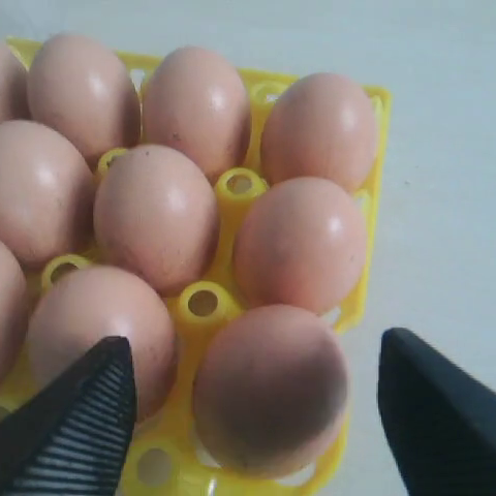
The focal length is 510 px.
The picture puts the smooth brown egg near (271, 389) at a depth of 12.4 centimeters.
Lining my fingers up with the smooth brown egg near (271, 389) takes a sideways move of 0.4 centimeters right.
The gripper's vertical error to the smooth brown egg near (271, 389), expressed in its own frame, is 0.6 centimeters down.
